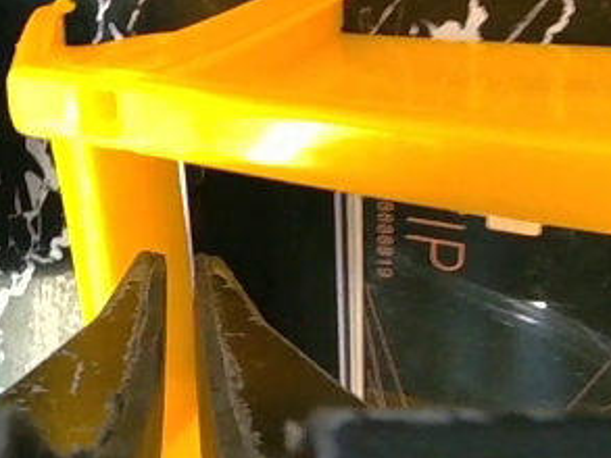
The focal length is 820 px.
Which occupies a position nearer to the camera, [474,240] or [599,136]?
[599,136]

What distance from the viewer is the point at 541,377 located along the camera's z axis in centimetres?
18.5

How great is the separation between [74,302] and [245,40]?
0.467ft

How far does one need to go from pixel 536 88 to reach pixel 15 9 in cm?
14.3

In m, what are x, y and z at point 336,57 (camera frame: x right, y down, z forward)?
(0.005, -0.032, 0.151)

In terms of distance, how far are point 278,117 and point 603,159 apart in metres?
0.037

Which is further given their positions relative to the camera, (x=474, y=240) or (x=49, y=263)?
(x=49, y=263)

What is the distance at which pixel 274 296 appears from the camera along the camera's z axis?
0.684 ft

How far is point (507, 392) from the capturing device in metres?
0.190

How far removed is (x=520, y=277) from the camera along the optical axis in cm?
17.7

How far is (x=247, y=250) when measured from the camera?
0.676ft

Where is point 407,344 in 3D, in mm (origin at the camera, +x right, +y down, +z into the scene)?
(23, 26, 196)

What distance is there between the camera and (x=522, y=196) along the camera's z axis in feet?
0.311

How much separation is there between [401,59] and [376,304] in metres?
0.067

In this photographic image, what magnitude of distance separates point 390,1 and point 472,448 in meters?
0.142

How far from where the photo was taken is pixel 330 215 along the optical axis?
7.50 inches

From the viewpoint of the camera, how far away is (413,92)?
4.95 inches

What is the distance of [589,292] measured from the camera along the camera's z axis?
172mm

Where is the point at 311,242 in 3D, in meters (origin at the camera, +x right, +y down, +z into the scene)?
(0.001, 0.003, 0.196)

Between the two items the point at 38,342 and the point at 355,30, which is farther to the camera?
the point at 38,342

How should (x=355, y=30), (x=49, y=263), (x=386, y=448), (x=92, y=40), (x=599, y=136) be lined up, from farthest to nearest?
(x=49, y=263)
(x=92, y=40)
(x=355, y=30)
(x=599, y=136)
(x=386, y=448)

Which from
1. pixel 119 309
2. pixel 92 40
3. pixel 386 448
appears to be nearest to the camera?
pixel 386 448

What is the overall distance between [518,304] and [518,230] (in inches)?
0.70
